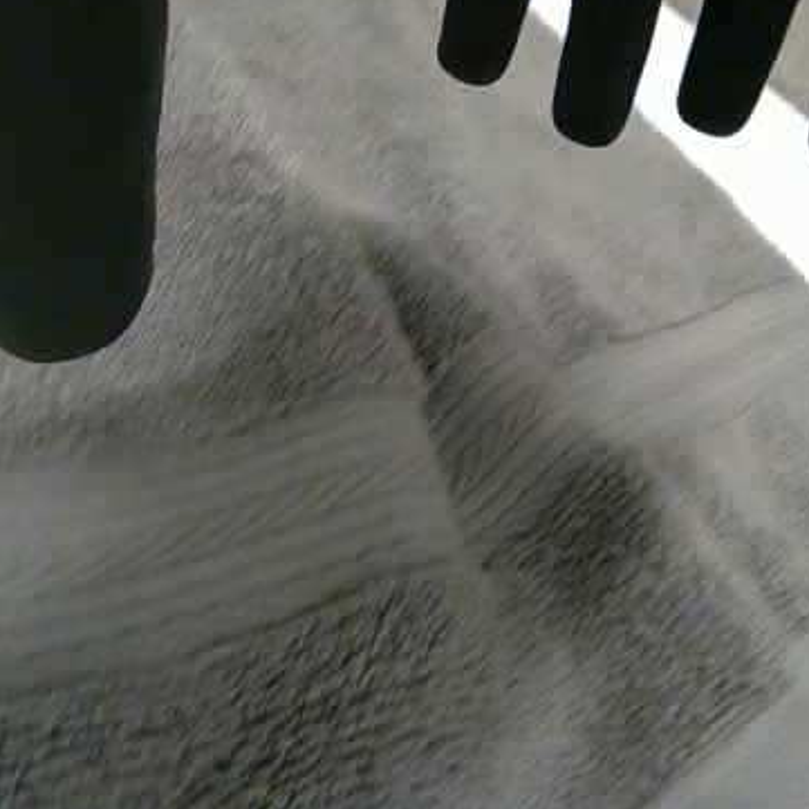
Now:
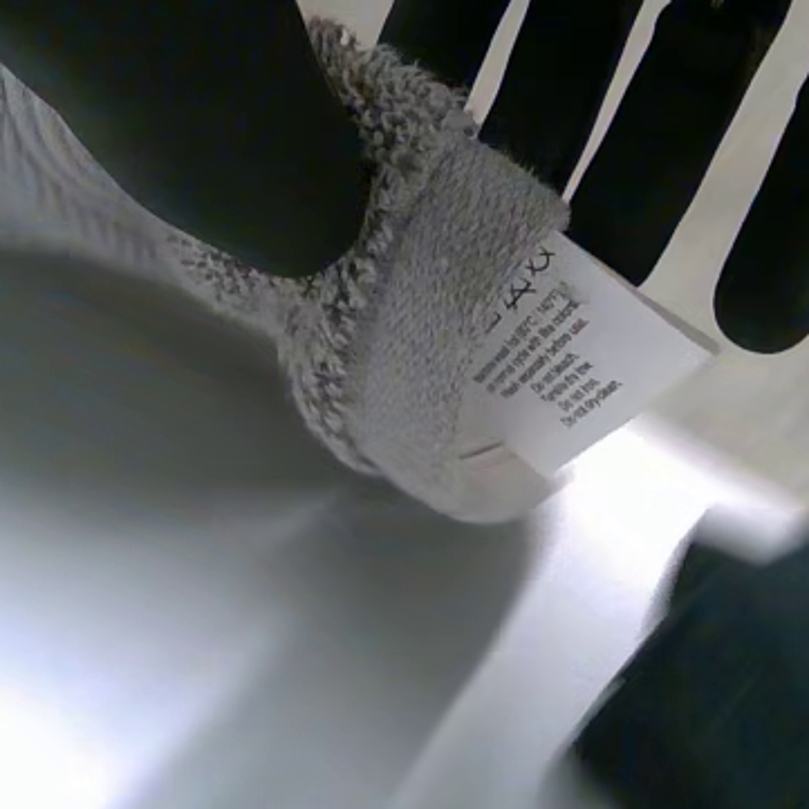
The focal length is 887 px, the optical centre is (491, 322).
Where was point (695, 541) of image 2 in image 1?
out of view
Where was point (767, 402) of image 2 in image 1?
out of view
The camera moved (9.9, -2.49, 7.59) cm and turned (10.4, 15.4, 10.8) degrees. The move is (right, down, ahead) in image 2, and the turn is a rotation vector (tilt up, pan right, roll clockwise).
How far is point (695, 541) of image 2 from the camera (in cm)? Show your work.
In image 1: out of view, so can't triangulate
Estimated depth: about 33.9 cm
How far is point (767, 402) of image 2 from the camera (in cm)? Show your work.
In image 1: out of view, so can't triangulate
Estimated depth: about 59.2 cm
